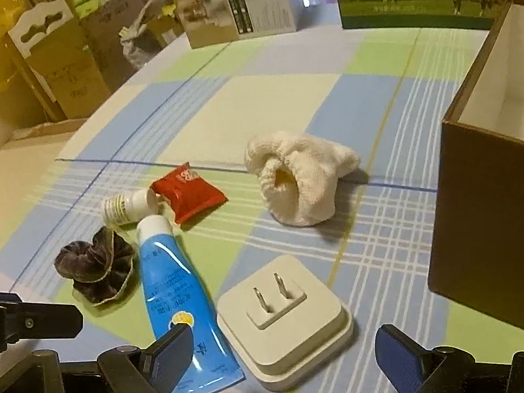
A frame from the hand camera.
Is the measured width of the white plug adapter below 6 inches?
a. No b. Yes
b.
which way does the white plug adapter need to move to get to the blue tube? left or right?
a. left b. right
a.
